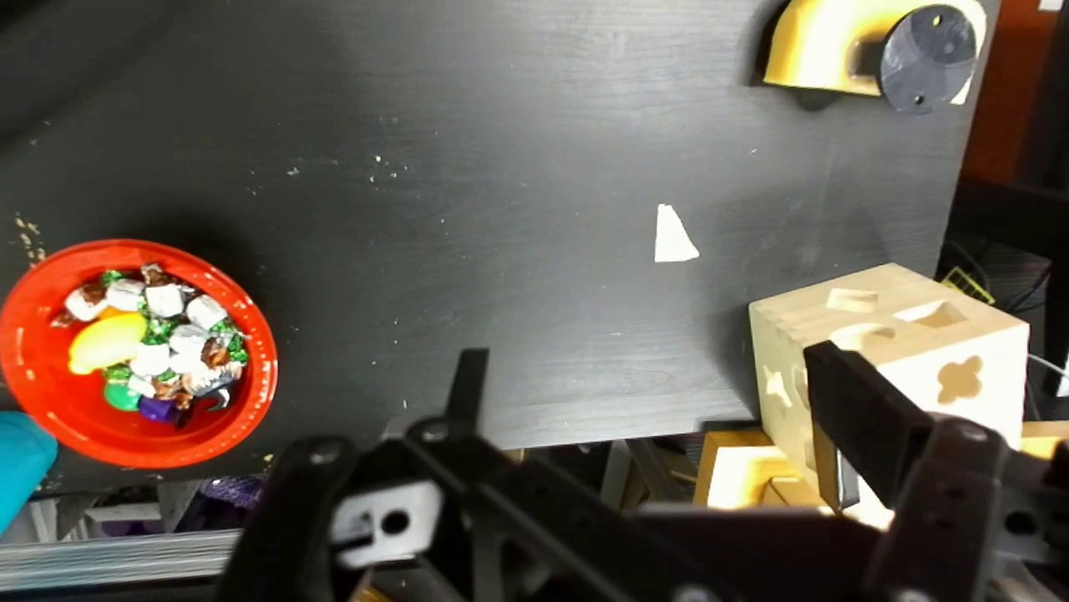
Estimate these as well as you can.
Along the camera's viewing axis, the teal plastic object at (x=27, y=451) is 46 centimetres out.
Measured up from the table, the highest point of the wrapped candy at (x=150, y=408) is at 5 centimetres.
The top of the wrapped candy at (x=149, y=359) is 6 centimetres above the table.
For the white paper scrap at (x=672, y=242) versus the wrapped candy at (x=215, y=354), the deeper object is the white paper scrap.
